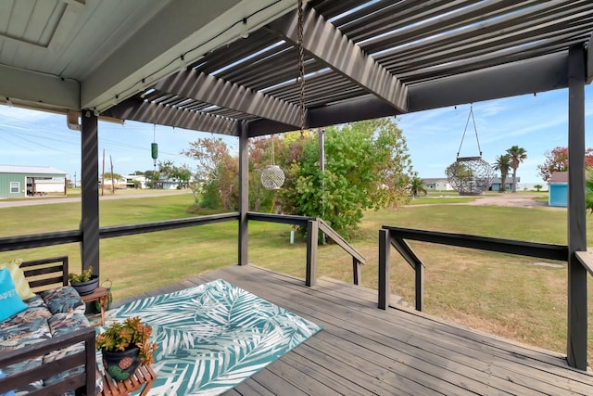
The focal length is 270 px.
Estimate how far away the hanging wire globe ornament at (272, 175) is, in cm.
343.6
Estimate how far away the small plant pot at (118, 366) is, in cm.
149.4
